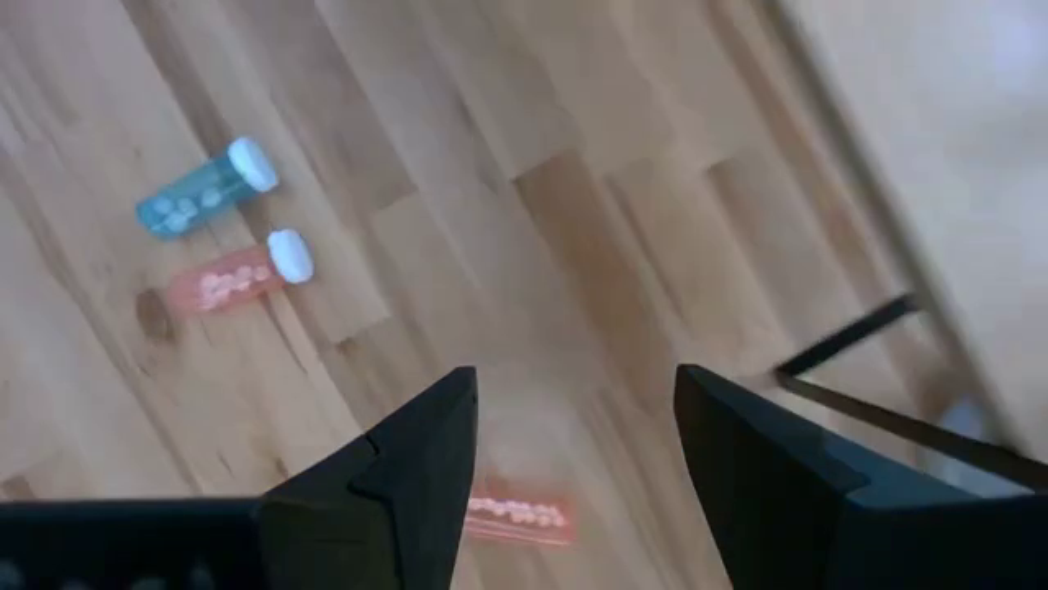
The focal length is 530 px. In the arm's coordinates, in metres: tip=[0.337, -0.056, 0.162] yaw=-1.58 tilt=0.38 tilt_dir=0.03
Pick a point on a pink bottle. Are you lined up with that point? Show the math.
Pink bottle: pixel (516, 515)
Spot straight below the gripper: (559, 338)
Offset right in the picture ≈ -0.023 m
Offset up in the picture ≈ -0.095 m
Picture right, in the arm's axes = (cos(yaw), sin(yaw)) = (cos(-1.58), sin(-1.58)) = (-0.009, -1.000)
Picture up, in the arm's axes = (-sin(yaw), cos(yaw)) = (1.000, -0.009)
Move = offset right × picture right + offset up × picture up = -0.023 × (-0.009, -1.000) + (-0.095) × (1.000, -0.009) = (-0.095, 0.024) m
New position = tip + move = (0.337, -0.056) + (-0.095, 0.024) = (0.242, -0.032) m
Length of the move = √((-0.095)² + 0.024²) = 0.098 m
Lined up (within 0.02 m)? 0.098 ≥ 0.02, so no
